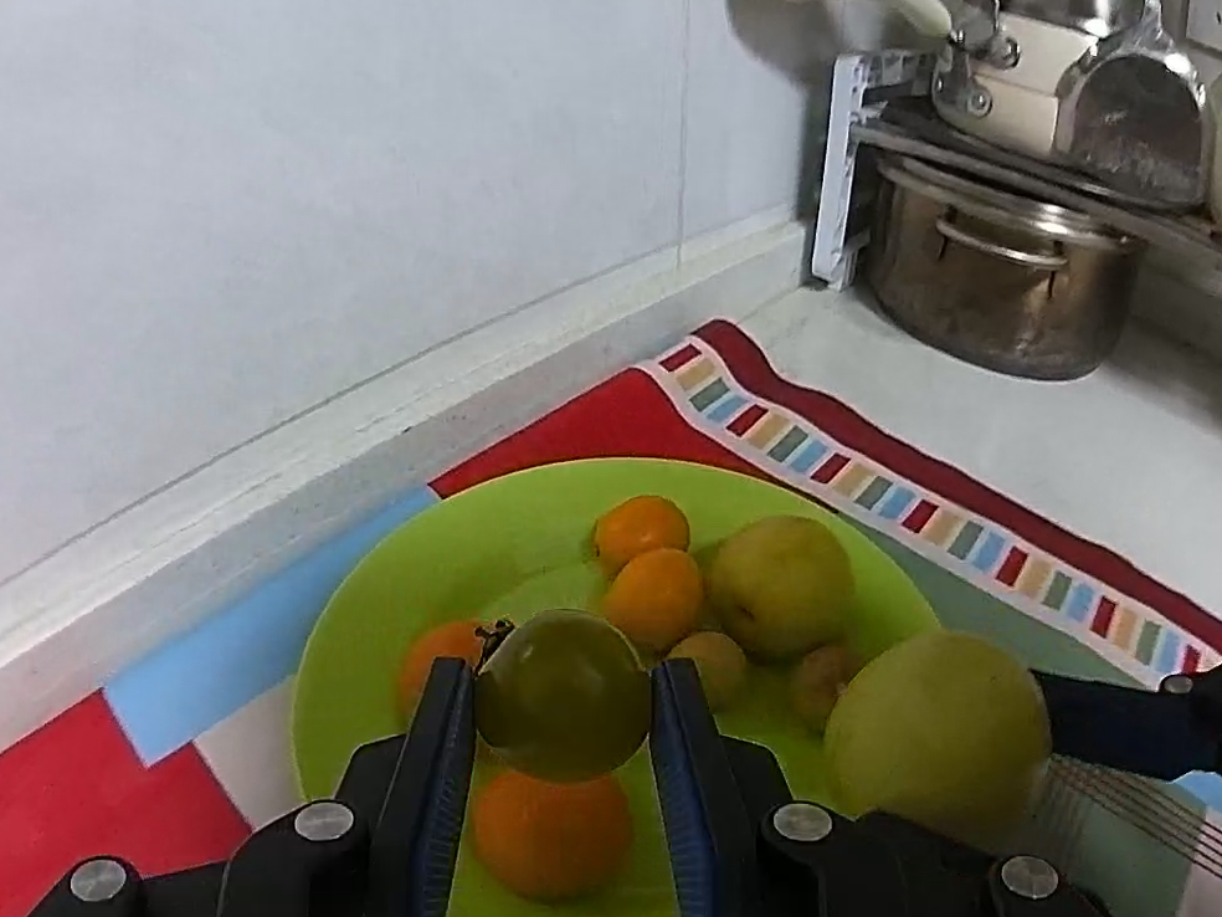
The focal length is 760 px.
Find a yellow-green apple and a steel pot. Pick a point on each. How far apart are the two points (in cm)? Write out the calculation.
Yellow-green apple: pixel (782, 587), depth ≈ 23.3 cm
Steel pot: pixel (1000, 282), depth ≈ 38.1 cm
Difference across the image ≈ 23.9 cm
Depth difference = 38.1 - 23.3 = 14.8 cm
Total distance = √(difference across the image² + depth difference²) = √(23.9² + 14.8²) = 28.1 cm
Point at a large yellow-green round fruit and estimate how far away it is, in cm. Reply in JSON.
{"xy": [938, 729], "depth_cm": 12.6}
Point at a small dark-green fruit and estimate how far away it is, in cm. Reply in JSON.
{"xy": [565, 698], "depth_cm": 11.0}
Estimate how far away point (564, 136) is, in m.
0.316
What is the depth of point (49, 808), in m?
0.201
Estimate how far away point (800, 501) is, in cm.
29.8
